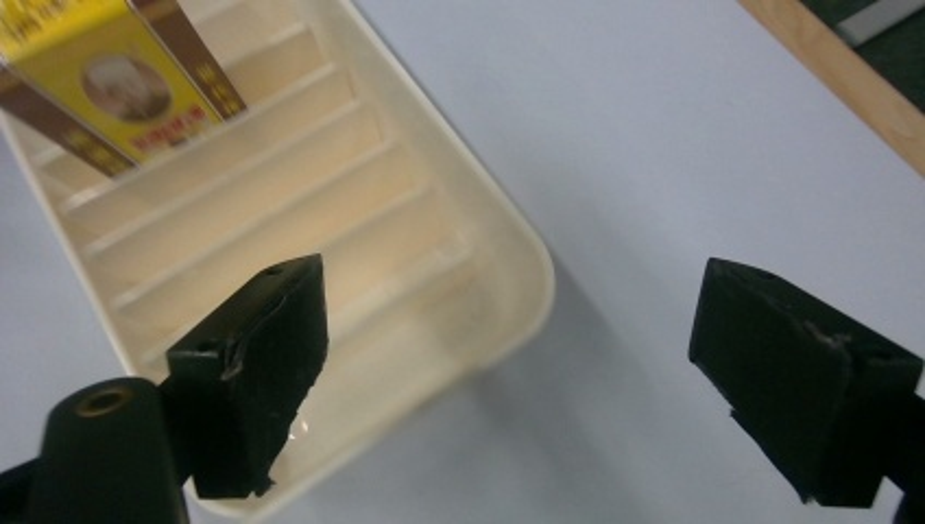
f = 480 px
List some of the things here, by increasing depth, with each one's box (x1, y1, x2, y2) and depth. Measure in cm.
1. yellow box: [0, 0, 244, 175]; 15.2 cm
2. white plastic tray: [4, 0, 554, 517]; 23.7 cm

